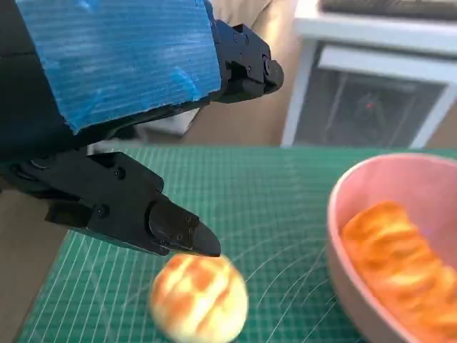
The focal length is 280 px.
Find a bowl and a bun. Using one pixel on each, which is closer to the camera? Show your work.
Bowl: at (350, 271), depth: about 16.8 cm
Bun: at (201, 301), depth: about 20.3 cm
Comparison: 16.8 < 20.3
Closer: bowl
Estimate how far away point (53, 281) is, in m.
0.25
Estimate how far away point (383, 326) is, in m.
0.15
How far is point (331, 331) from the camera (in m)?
0.24
